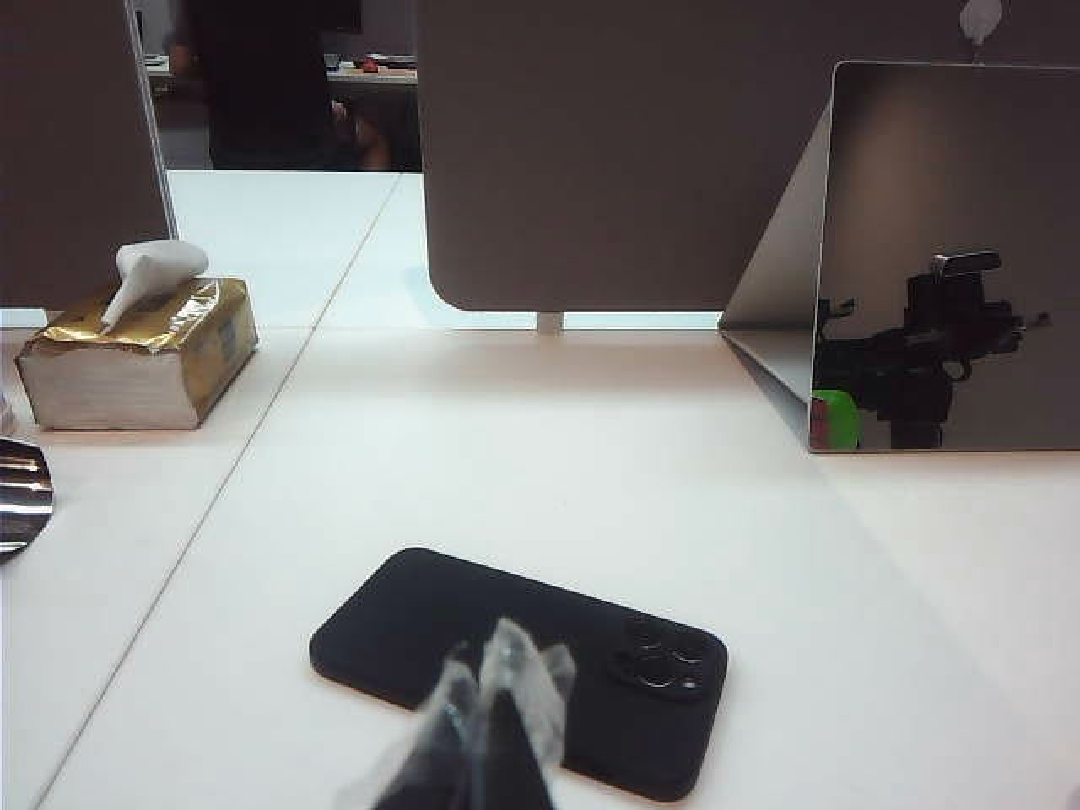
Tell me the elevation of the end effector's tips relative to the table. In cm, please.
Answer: 16.5
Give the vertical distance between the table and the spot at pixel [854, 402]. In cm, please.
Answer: 3.1
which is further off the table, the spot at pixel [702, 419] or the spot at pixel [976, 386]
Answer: spot at pixel [976, 386]
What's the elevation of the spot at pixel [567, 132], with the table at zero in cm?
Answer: 16.5
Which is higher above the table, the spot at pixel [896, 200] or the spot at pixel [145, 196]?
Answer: spot at pixel [896, 200]
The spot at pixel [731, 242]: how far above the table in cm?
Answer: 8.4
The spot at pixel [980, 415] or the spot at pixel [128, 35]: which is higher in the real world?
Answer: spot at pixel [128, 35]
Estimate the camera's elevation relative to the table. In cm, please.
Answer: 24.2
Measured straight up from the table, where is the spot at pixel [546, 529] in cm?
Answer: 0.0
